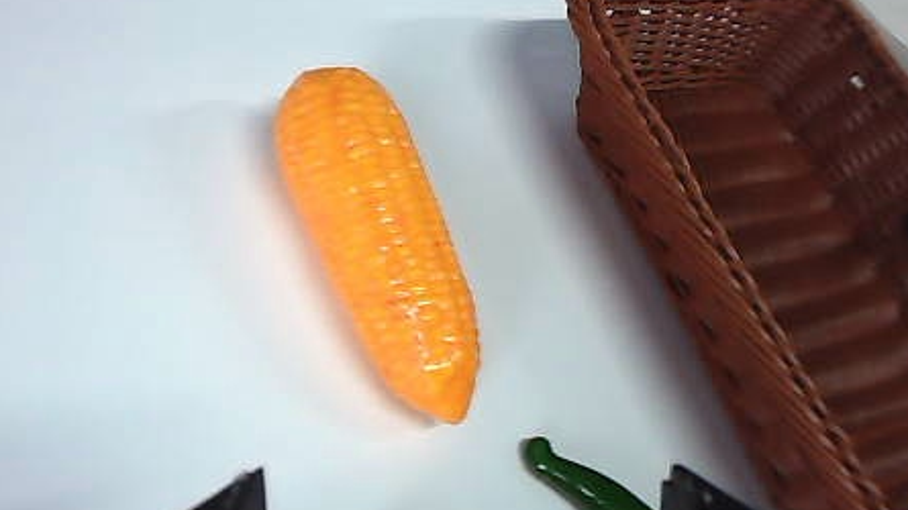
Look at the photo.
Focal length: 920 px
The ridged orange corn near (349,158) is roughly 4.3cm across.
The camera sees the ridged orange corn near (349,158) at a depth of 31.4cm.
